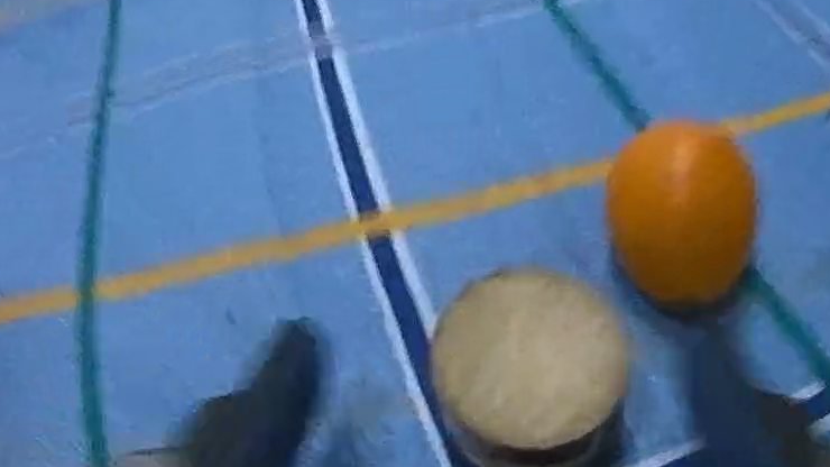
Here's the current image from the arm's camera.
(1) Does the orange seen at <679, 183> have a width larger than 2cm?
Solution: Yes
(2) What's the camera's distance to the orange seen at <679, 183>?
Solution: 13.9cm from the camera.
